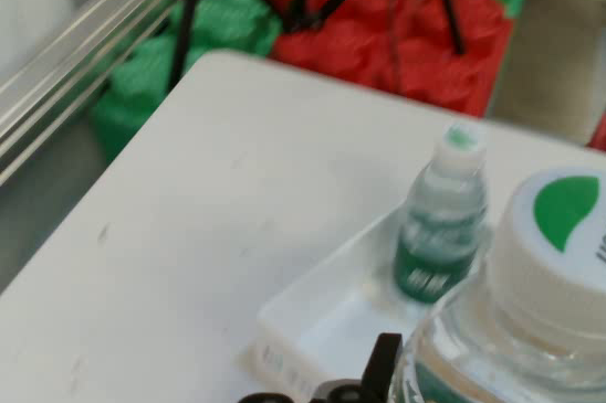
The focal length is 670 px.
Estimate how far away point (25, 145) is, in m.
0.669
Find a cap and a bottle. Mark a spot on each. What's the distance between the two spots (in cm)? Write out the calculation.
Cap: pixel (460, 149), depth: about 41.8 cm
Bottle: pixel (446, 204), depth: about 44.2 cm
Difference in the image plane: about 3.3 cm
Depth difference = 44.2 - 41.8 = 2.4 cm
Straight-line distance = sqrt(difference in the image plane^2 + depth difference^2) = sqrt(3.3^2 + 2.4^2) = 4.1 cm
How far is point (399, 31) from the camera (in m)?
1.000
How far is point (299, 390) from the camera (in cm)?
46.8
